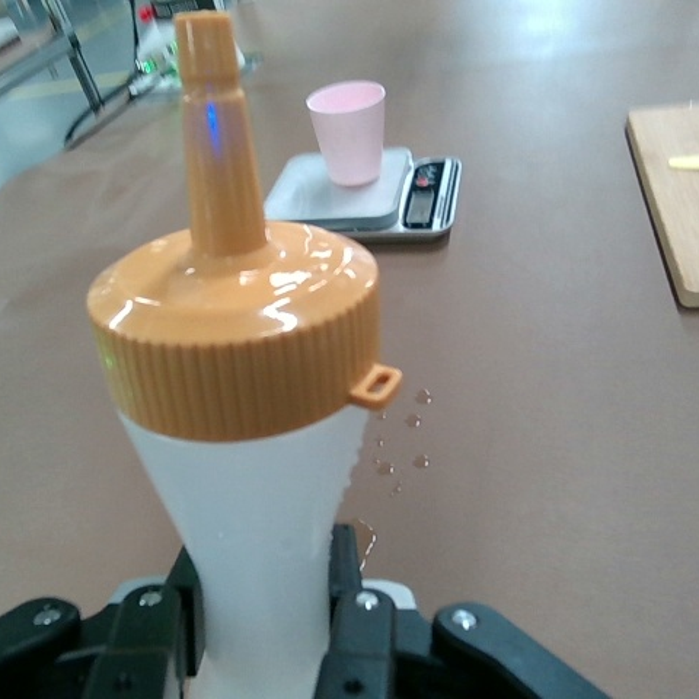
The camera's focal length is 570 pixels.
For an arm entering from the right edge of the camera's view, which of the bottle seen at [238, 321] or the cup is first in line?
The cup.

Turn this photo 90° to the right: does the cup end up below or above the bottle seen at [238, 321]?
Below.

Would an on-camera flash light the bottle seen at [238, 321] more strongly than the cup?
Yes.

